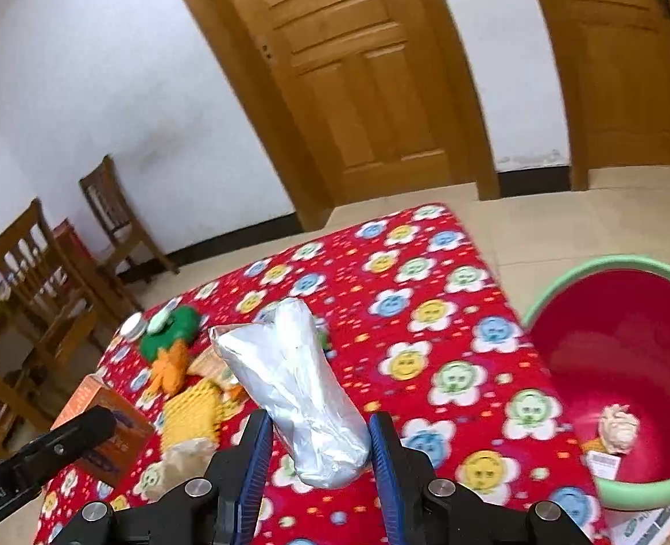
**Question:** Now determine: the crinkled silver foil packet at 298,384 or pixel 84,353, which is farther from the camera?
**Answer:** pixel 84,353

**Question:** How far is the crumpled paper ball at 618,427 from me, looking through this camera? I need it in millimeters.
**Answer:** 316 mm

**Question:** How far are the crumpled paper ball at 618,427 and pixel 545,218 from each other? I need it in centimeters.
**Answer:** 113.2 cm

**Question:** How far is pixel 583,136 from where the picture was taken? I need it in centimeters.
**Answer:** 115.5 cm

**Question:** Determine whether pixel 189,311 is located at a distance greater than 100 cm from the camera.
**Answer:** nope

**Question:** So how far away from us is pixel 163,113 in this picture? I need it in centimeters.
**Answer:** 154.3 cm

